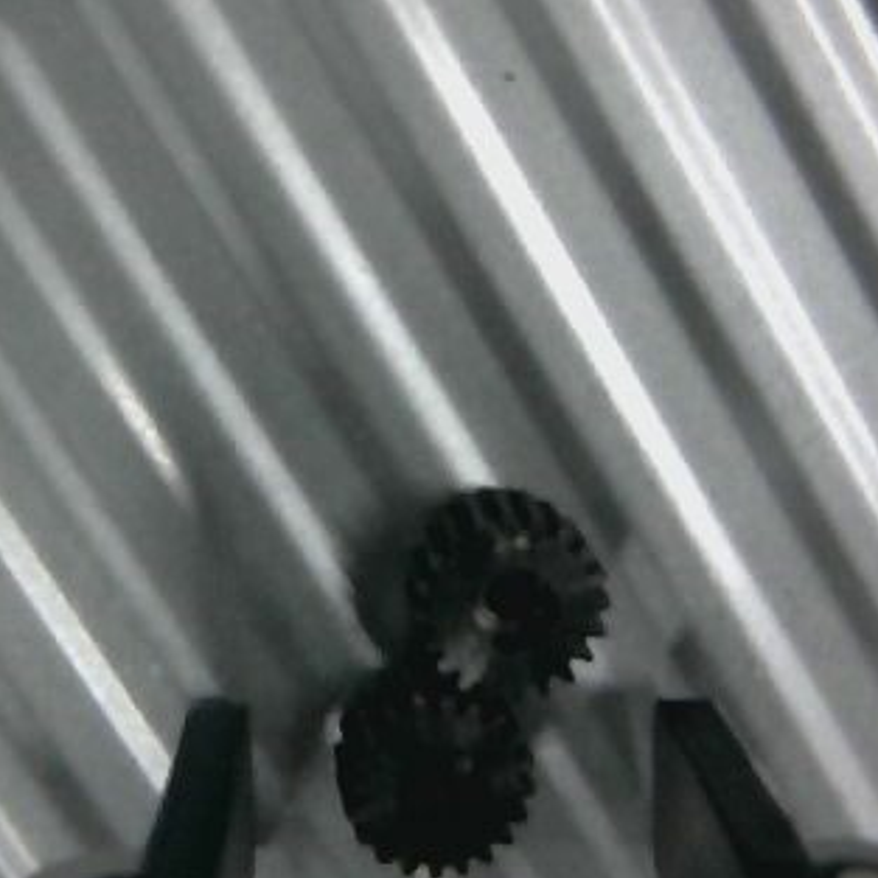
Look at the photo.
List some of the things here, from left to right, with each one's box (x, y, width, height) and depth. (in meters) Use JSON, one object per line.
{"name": "black gear", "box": [337, 665, 196, 213], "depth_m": 0.146}
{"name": "black gear", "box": [407, 488, 202, 208], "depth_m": 0.145}

